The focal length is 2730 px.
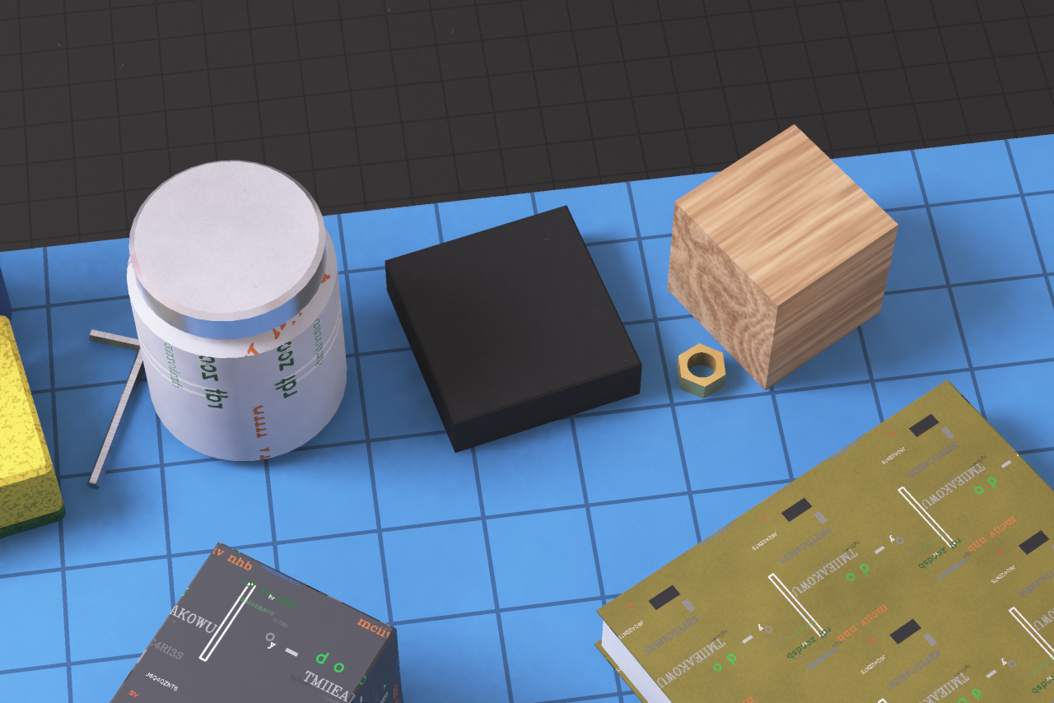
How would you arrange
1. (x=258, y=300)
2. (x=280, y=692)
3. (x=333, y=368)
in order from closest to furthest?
(x=280, y=692) < (x=258, y=300) < (x=333, y=368)

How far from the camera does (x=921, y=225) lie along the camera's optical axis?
1.02m

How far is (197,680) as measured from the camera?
835 mm

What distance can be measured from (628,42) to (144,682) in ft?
4.44

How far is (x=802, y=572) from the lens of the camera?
915 mm

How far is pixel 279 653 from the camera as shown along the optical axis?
2.755ft

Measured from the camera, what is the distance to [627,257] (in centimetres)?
101.5

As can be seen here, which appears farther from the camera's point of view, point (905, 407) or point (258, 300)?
point (905, 407)

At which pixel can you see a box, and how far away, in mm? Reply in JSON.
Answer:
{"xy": [512, 328], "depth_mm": 973}

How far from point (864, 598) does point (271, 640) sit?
203mm

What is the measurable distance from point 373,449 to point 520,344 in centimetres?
6.4

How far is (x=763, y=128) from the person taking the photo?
6.835ft

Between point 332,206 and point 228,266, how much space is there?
114.7cm

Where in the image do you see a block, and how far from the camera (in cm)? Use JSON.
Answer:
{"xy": [780, 256], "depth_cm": 94.8}

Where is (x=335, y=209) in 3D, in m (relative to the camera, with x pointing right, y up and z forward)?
(-0.143, 0.106, 2.040)

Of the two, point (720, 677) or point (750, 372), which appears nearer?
point (720, 677)

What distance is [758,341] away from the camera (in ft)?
3.17

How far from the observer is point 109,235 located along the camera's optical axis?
2.03 m

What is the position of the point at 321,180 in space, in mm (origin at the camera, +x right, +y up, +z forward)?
(-155, 129, 2054)
